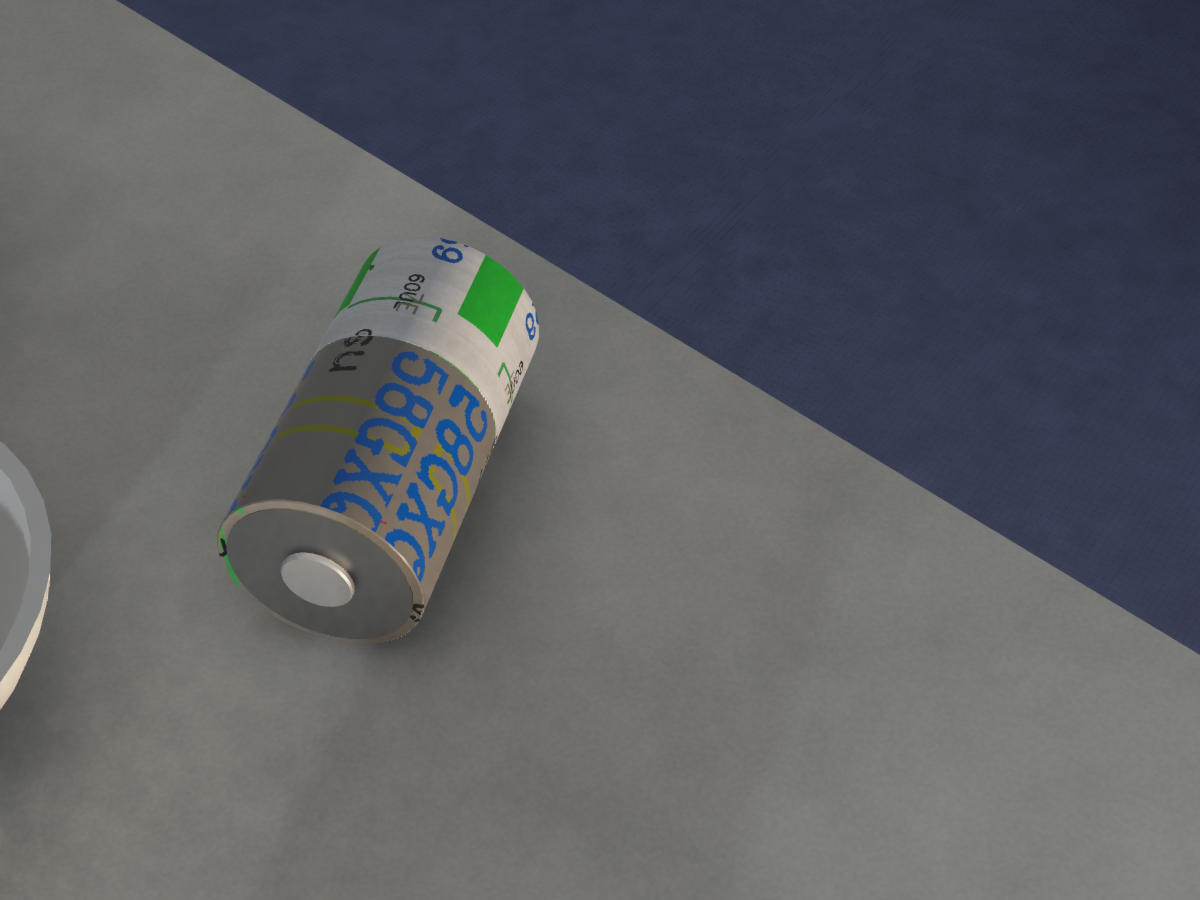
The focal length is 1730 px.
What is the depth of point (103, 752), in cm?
26.0
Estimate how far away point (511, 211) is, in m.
2.41
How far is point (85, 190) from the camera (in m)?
0.35
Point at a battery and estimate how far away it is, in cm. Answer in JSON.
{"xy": [382, 443], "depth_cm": 25.8}
